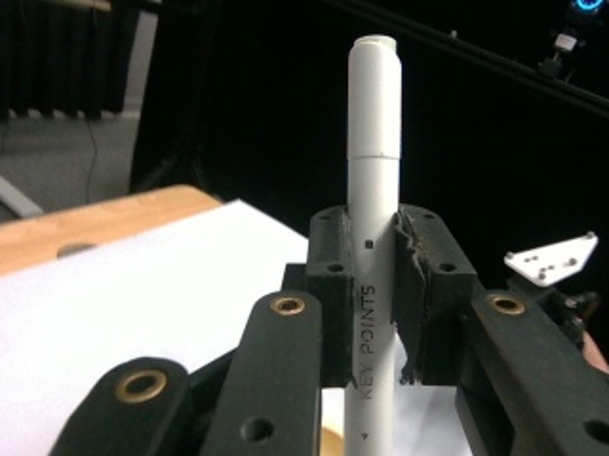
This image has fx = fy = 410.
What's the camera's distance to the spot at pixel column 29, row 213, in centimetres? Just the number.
149.9
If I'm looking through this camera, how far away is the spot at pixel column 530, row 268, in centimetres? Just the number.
32.0
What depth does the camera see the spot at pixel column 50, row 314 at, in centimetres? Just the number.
34.7
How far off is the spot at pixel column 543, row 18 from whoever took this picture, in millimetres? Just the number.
926
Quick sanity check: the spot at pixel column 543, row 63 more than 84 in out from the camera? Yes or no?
no
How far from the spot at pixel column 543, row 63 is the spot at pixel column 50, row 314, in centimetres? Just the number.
103.7
